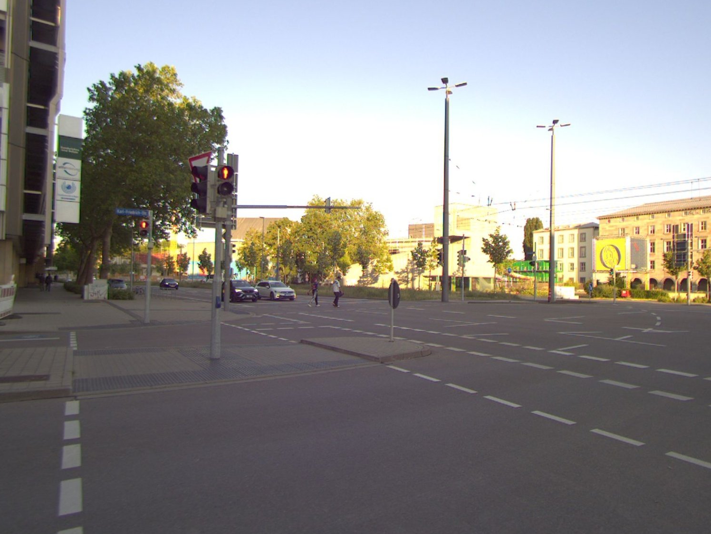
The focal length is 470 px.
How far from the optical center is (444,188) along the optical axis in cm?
3226

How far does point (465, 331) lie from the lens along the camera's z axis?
12.5 metres

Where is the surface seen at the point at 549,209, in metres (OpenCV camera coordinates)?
(16.30, -4.67, 39.95)

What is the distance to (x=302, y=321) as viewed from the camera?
15234 millimetres

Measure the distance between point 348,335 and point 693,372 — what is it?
622cm

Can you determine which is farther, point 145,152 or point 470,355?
point 145,152

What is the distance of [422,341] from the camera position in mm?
9475

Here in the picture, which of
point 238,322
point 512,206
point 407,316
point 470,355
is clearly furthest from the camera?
point 512,206

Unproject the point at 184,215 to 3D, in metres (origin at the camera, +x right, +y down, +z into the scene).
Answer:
(-16.48, -4.70, 44.54)

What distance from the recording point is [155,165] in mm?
27932

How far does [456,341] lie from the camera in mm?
10504

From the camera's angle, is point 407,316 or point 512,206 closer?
point 407,316

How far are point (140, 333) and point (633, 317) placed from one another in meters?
16.6

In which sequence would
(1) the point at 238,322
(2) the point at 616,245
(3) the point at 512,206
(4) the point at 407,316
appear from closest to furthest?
(1) the point at 238,322, (4) the point at 407,316, (3) the point at 512,206, (2) the point at 616,245

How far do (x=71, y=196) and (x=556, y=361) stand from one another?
23.5 m

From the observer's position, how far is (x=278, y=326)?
44.7 feet

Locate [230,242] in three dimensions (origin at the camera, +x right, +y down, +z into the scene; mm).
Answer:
(-6221, -1179, 23017)

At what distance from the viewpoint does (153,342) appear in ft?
30.6

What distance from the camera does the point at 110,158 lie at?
105 feet

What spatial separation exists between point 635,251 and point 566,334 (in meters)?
66.0

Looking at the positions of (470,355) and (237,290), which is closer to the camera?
(470,355)

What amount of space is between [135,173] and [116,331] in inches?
819

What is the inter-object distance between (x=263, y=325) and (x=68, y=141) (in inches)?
647
